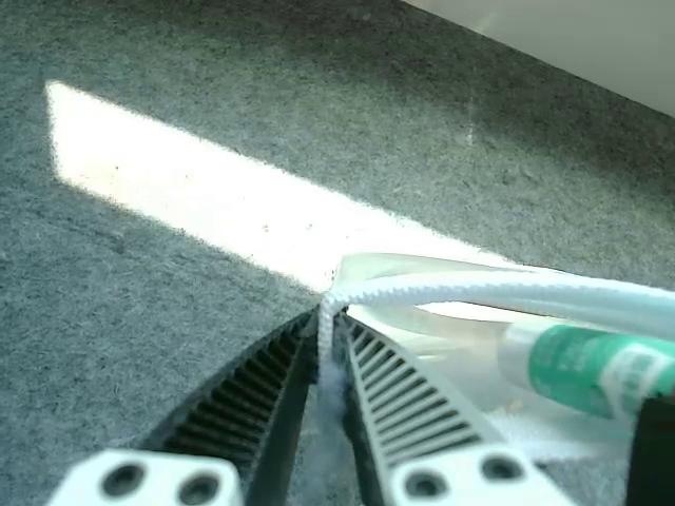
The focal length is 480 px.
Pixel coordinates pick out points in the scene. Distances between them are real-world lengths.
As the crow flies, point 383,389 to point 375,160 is 25.3 cm.
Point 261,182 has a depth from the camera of 30.5 cm.
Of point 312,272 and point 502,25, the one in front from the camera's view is point 312,272.
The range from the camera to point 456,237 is 33.2 cm.
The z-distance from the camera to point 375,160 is 33.5 cm.
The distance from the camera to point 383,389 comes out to 10.1 cm.
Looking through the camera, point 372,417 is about 9.3 cm away.
